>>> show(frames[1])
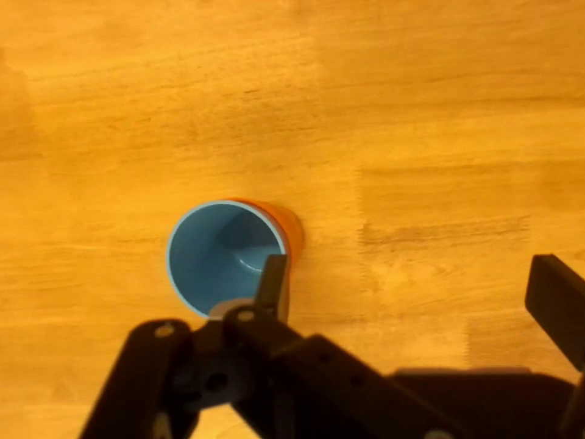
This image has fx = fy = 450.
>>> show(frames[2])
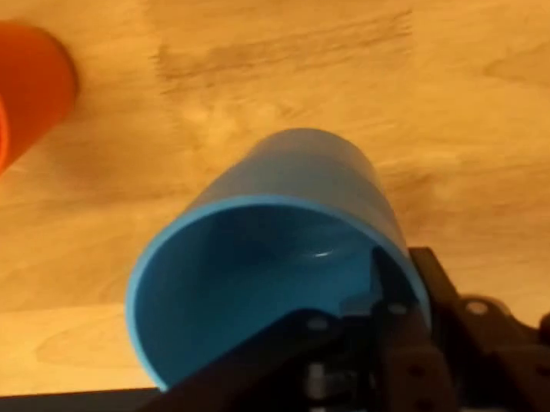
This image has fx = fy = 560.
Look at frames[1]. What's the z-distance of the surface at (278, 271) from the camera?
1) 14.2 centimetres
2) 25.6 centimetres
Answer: 1
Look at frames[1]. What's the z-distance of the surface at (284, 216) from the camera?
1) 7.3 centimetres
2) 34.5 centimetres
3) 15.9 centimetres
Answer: 2
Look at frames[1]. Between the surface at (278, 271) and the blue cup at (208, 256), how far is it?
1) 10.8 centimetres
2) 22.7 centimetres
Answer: 2
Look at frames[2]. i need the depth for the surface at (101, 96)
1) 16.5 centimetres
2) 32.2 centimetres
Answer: 2
